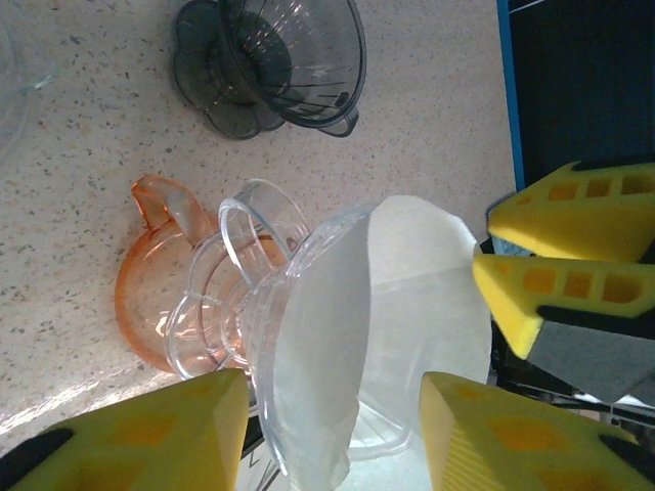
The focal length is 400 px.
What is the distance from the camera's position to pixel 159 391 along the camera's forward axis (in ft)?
0.253

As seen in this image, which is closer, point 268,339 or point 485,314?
point 268,339

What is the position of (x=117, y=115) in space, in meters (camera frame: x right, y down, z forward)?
(-0.124, -0.077, 0.234)

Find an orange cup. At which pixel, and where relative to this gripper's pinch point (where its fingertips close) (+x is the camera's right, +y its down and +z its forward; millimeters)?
(144, 297), offset (-113, -2, 149)

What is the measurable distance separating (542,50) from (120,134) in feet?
2.080

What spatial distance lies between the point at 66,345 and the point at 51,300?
0.087ft

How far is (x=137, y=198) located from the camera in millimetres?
207

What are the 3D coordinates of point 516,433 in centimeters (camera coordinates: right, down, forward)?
(3.3, 3.2, 6.8)

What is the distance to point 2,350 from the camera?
0.655 feet

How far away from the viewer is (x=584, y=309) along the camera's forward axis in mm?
121

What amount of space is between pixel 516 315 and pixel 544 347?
0.015 m

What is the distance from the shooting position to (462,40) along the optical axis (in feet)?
1.671

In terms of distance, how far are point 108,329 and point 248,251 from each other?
13.3 centimetres

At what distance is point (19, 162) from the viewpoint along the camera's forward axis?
0.664 feet

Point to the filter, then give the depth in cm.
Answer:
(420,297), 16.7 cm

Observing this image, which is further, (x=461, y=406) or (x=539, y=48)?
(x=539, y=48)

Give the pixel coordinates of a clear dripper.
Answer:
[268,308]

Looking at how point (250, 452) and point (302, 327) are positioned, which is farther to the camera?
point (250, 452)

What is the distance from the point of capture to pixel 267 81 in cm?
28.3

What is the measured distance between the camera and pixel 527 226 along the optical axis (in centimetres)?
16.5
